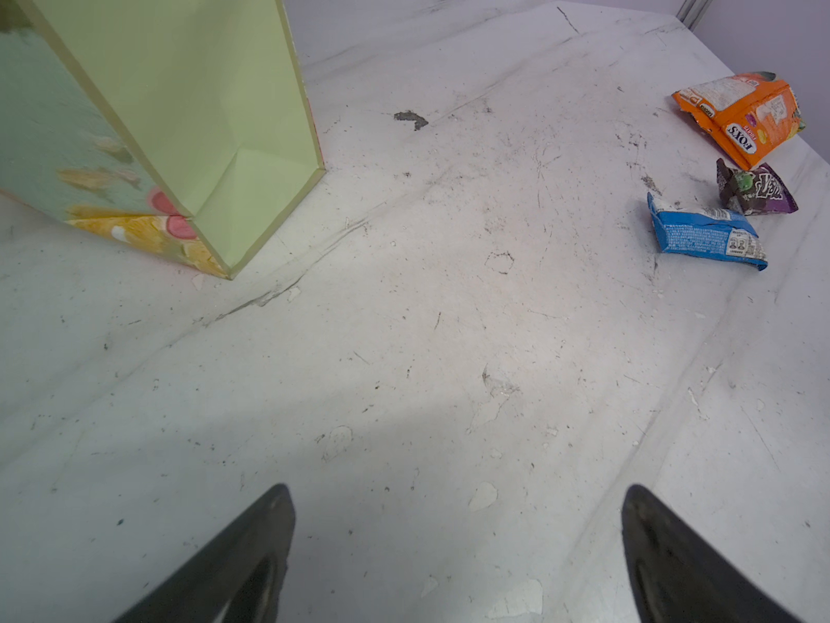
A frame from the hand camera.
Horizontally, does moving the gripper right lead toward the dark bar wrapper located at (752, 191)? Reply YES or NO. Answer: YES
What's the horizontal direction, as seen in this image, that the small blue packet should be moved to line up with the gripper? Answer: left
Will the fingertips go beyond the small blue packet if the gripper is pushed forward 40 centimetres? Reply YES or NO. Answer: YES
